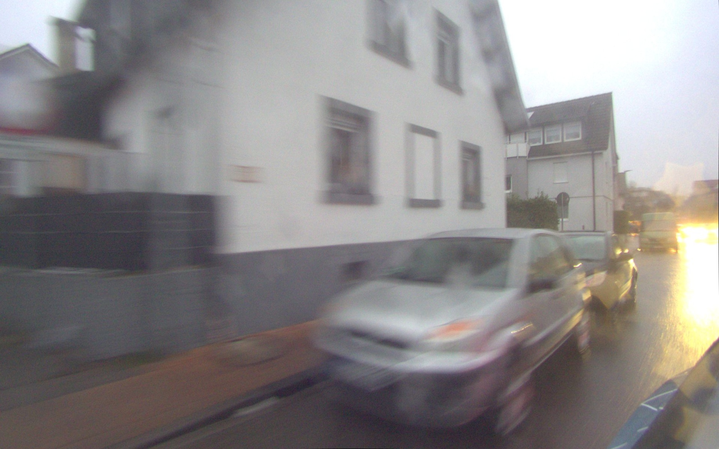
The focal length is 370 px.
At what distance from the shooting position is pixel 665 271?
12.7 m

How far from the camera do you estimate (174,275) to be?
3.91 meters

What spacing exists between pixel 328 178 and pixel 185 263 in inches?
100

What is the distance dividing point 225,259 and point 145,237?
966 mm

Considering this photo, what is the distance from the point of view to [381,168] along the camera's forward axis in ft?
22.9

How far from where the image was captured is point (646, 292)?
28.3ft

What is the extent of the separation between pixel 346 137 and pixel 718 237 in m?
40.5

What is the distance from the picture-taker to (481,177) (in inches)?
398

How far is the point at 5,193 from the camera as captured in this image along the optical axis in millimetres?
7380

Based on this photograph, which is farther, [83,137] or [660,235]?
[660,235]

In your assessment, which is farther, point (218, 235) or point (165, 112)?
point (218, 235)

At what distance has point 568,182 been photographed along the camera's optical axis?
2539 centimetres

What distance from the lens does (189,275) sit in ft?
13.9

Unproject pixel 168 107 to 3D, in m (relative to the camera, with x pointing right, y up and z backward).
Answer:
(-1.97, 1.15, -3.93)

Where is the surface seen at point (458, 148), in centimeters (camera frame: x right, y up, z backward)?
(259, 171, -922)

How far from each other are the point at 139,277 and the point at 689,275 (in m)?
14.6

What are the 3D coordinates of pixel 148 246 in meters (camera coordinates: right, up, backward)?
(-2.22, -0.27, -3.99)

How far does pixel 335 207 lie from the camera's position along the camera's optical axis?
6108mm

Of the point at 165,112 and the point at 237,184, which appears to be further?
the point at 237,184

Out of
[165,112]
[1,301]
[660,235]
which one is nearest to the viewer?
[165,112]

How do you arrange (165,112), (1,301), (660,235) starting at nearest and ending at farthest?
(165,112) → (1,301) → (660,235)

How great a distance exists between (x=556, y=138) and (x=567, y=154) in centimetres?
174

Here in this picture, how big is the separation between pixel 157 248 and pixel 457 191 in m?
6.94
